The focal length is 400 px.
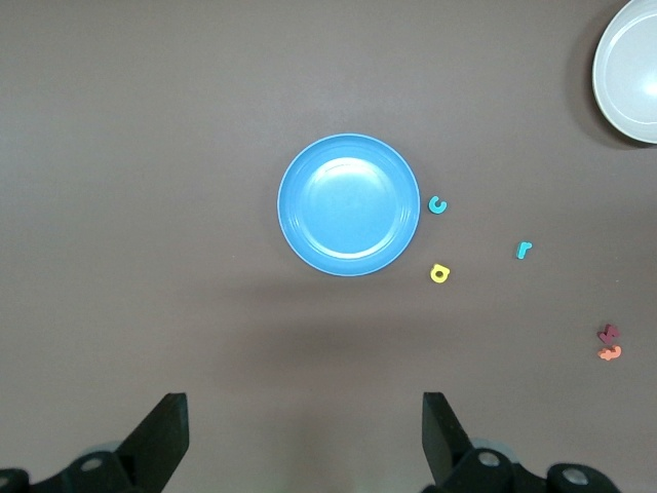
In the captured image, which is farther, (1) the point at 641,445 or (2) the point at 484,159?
(1) the point at 641,445

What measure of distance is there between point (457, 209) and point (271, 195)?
27.0 cm

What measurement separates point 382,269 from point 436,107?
0.24 meters

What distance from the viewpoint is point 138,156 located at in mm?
576

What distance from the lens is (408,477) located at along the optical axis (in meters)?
0.65

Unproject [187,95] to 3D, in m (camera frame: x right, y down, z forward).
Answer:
(-0.204, -0.220, 0.559)

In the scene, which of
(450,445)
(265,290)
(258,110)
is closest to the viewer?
(450,445)

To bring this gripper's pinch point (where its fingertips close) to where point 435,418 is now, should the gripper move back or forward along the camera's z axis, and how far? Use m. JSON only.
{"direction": "back", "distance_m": 0.035}

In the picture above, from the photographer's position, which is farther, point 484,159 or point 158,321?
point 158,321

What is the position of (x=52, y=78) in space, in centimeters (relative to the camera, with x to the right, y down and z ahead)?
(-39.7, -24.6, 56.1)

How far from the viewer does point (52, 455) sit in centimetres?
66.6

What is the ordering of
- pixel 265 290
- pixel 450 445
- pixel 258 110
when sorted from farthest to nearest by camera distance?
1. pixel 265 290
2. pixel 258 110
3. pixel 450 445

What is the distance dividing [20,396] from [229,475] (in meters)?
0.37

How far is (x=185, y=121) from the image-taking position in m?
0.56

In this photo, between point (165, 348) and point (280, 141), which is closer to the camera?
point (280, 141)

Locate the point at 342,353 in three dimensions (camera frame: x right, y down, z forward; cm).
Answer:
(1.6, 15.9, 61.7)

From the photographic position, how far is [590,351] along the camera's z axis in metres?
0.60

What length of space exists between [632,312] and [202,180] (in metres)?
0.67

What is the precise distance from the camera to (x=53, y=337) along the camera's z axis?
630 mm

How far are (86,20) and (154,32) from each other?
0.10 metres

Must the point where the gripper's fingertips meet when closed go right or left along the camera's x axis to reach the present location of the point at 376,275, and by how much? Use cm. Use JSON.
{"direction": "right", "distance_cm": 7.7}

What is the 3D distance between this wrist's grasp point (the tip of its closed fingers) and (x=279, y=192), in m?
0.42

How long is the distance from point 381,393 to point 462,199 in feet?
1.06

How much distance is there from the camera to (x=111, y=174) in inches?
22.90

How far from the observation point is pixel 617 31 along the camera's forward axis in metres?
0.51

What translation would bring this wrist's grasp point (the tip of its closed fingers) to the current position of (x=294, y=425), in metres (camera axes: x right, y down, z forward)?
(-0.050, 0.220, 0.477)

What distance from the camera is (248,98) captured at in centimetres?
55.7
